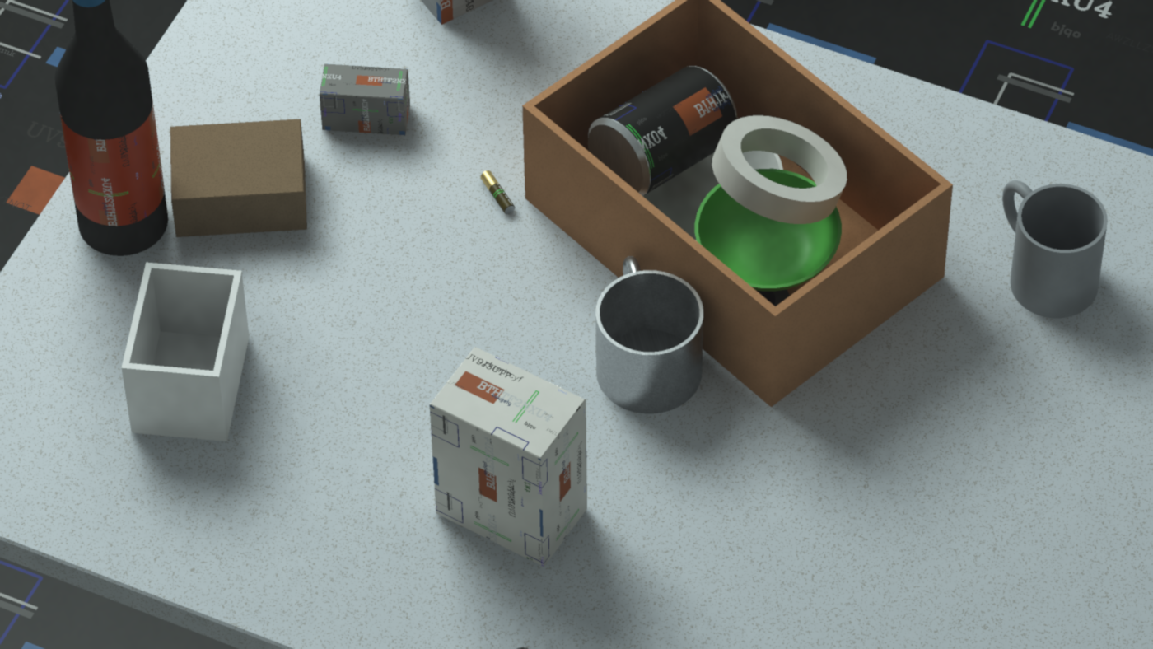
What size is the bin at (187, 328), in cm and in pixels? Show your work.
Physical size ≈ 13.8 cm
Edges: (177, 437), (193, 267)
Size in the image = √((193 − 177)² + (437 − 267)²) = 171 px
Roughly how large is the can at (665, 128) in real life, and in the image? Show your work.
Physical size ≈ 12.0 cm
Edges: (606, 166), (727, 91)
Size in the image = √((727 − 606)² + (166 − 91)²) = 142 px
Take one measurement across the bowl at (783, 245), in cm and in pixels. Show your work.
Physical size ≈ 11.5 cm
Edges: (695, 228), (832, 255)
Size in the image = √((832 − 695)² + (255 − 228)²) = 140 px
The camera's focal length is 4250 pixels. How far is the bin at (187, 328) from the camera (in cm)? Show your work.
Distance from the camera = focal length × physical size / size in the image = 4250 × 13.8 / 171 = 343.0 cm
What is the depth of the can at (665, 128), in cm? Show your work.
Distance from the camera = focal length × physical size / size in the image = 4250 × 12.0 / 142 = 359.2 cm
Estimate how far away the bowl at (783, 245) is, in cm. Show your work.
Distance from the camera = focal length × physical size / size in the image = 4250 × 11.5 / 140 = 349.1 cm
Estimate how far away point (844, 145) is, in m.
3.531
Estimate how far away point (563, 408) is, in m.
3.276
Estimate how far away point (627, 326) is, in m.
3.493
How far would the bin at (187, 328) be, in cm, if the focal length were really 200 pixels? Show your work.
Distance from the camera = focal length × physical size / size in the image = 200 × 13.8 / 171 = 16.1 cm
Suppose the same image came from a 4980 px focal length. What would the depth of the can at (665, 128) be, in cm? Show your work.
Distance from the camera = focal length × physical size / size in the image = 4980 × 12.0 / 142 = 420.8 cm
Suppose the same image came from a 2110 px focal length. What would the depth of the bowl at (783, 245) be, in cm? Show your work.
Distance from the camera = focal length × physical size / size in the image = 2110 × 11.5 / 140 = 173.3 cm
